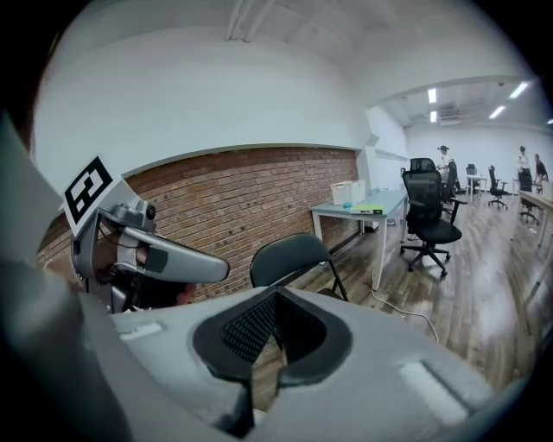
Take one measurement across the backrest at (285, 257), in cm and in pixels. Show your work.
Real size ≈ 17.5 cm
Edges: (278, 240), (292, 272)
Size in the image = √((292 - 278)² + (272 - 240)²) = 35 px
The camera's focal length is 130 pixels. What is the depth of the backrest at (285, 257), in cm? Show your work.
Distance = focal length × real size / size in the image = 130 × 17.5 / 35 = 65.0 cm
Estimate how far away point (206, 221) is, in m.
0.927
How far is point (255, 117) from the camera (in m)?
0.878
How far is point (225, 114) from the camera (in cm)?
76.2
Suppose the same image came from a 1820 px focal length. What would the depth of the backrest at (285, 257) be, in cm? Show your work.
Distance = focal length × real size / size in the image = 1820 × 17.5 / 35 = 910.0 cm
